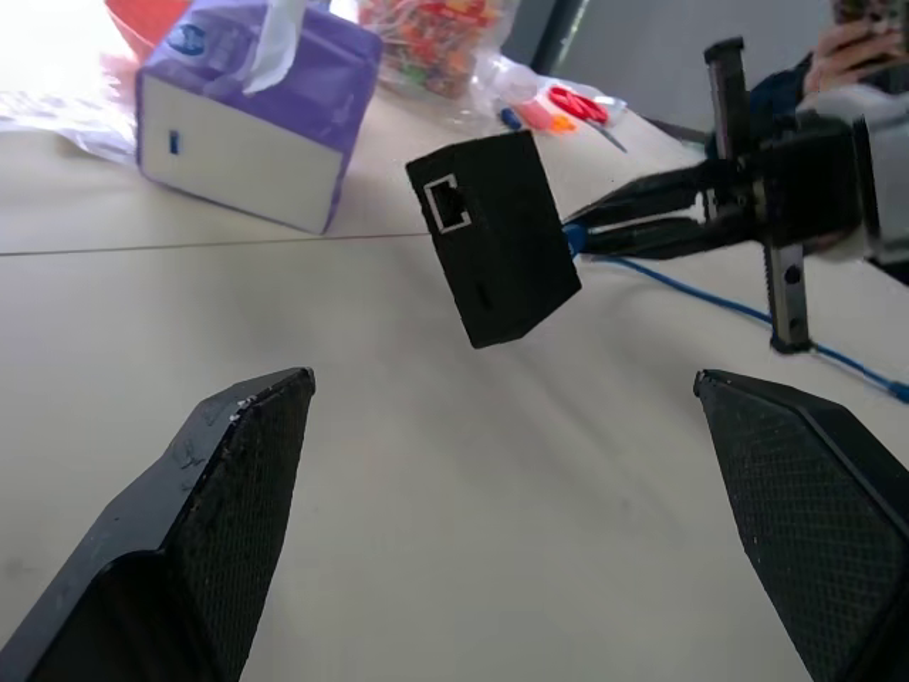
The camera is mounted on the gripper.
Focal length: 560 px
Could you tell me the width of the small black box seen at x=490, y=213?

Probably around 45 mm.

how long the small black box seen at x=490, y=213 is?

It measures roughly 64 mm.

